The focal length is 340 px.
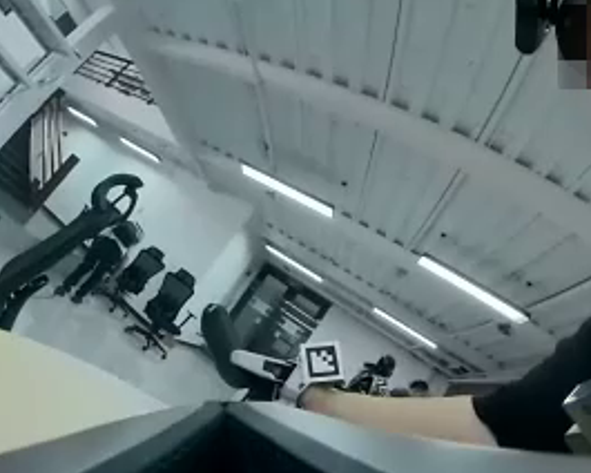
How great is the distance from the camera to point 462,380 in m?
5.751

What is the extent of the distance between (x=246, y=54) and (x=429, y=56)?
1.576 meters

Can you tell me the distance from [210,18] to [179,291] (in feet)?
10.934

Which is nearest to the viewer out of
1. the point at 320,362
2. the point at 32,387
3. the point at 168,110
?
the point at 32,387

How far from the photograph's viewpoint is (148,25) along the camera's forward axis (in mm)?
2961

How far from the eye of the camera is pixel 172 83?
377.7 cm

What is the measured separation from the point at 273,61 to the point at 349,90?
707mm

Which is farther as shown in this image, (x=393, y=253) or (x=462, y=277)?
(x=393, y=253)

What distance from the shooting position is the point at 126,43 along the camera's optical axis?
2.972 m

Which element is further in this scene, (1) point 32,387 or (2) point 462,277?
(2) point 462,277

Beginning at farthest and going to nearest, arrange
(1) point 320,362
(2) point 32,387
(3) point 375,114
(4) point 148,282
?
(4) point 148,282 > (3) point 375,114 > (1) point 320,362 > (2) point 32,387

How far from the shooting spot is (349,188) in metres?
3.802

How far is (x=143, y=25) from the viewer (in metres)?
2.957

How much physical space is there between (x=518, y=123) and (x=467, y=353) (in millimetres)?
4640

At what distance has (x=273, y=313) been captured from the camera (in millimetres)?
5769

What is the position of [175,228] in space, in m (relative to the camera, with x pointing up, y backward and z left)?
(0.121, -4.991, 1.859)

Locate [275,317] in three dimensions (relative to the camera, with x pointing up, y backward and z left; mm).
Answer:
(-1402, -5731, 316)

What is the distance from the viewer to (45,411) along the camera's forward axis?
31.5 cm

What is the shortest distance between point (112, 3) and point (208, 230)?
3.371 metres

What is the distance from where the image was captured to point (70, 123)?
5.371 metres

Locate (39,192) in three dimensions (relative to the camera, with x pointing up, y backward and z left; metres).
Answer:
(0.749, -4.590, 4.289)

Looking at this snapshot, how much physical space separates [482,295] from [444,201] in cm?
97.6
